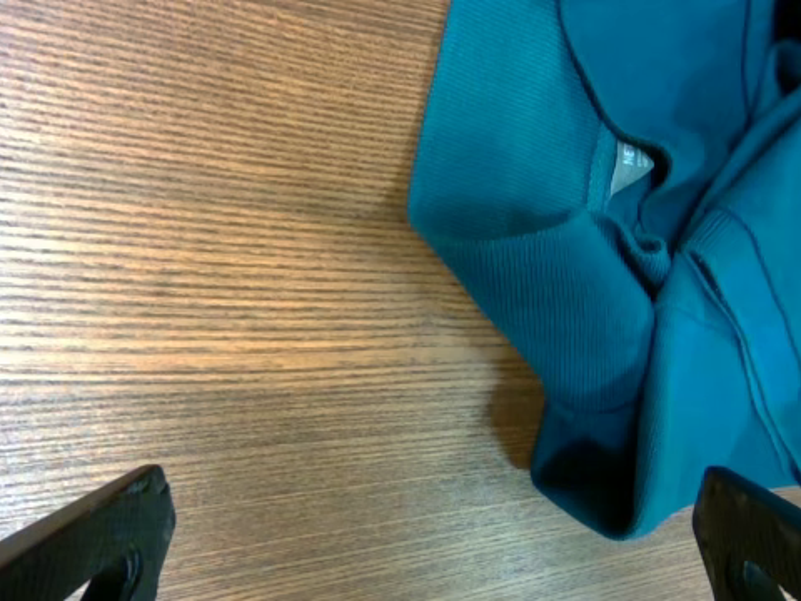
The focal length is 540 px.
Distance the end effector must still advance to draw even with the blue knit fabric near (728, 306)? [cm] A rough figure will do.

approx. 12 cm

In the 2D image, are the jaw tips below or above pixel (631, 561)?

above

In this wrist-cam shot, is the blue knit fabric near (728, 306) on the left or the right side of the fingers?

right

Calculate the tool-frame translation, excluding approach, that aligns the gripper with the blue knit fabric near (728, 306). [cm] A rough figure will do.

11 cm right, then 2 cm down

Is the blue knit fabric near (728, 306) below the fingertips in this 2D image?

no

